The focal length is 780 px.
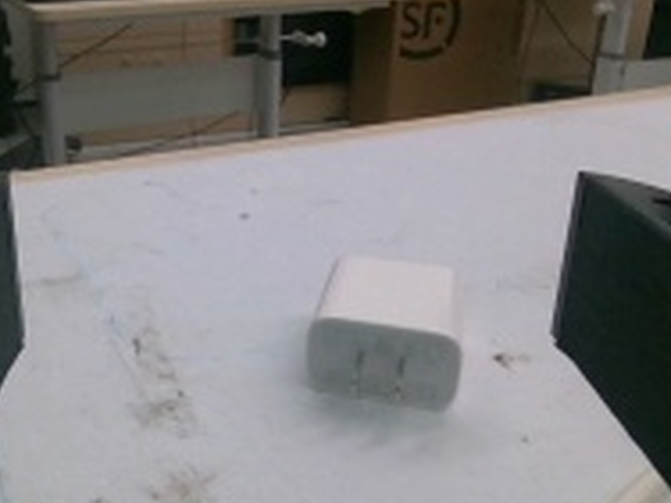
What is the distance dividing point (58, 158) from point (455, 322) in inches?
66.96

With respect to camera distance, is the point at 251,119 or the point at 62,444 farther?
the point at 251,119

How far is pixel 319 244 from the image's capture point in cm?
36.1

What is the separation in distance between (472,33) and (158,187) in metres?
2.537

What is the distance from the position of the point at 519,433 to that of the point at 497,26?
9.041 feet

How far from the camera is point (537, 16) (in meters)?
2.897

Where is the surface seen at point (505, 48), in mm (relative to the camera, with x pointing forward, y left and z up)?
(2869, -598, 735)

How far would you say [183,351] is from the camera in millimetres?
272

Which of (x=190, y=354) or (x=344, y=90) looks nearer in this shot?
(x=190, y=354)

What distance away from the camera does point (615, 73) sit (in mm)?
2396

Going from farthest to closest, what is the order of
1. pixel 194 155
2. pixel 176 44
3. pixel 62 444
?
pixel 176 44, pixel 194 155, pixel 62 444

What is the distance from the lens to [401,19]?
8.588 feet

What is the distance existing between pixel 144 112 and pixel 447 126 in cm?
155.0

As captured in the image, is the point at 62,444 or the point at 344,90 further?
the point at 344,90

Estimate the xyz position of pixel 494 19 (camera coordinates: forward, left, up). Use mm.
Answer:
(2801, -549, 820)

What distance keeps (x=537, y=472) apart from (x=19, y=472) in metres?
0.146

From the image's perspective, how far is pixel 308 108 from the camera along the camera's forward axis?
113.07 inches

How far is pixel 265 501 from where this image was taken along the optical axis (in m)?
0.211

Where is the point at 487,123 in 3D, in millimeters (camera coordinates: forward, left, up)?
(566, -105, 91)

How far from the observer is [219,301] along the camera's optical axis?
1.004 ft

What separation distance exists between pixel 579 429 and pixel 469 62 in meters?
2.700

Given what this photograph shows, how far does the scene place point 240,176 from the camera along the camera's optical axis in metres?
0.438

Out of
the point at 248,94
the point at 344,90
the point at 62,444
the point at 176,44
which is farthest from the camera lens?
the point at 344,90
